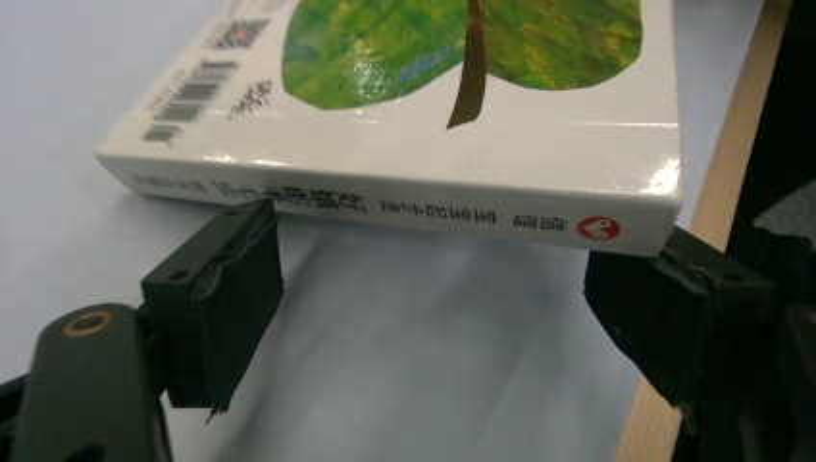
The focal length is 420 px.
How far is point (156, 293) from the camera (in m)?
0.065
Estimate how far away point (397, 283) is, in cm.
11.7
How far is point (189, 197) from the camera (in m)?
0.101
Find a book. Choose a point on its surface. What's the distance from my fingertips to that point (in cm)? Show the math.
Where the fingertips would meet: pixel (445, 255), depth ~ 11.2 cm
Book: pixel (462, 116), depth ~ 8.0 cm
Forward = object depth - fingertip depth = 8.0 - 11.2 = -3.2 cm
Right of the fingertips ~ 0.0 cm
Down from the fingertips ~ -2.9 cm
Total distance = sqrt(forward**2 + right**2 + down**2) = sqrt((-3.2)**2 + 0.0**2 + (-2.9)**2) = 4.3 cm
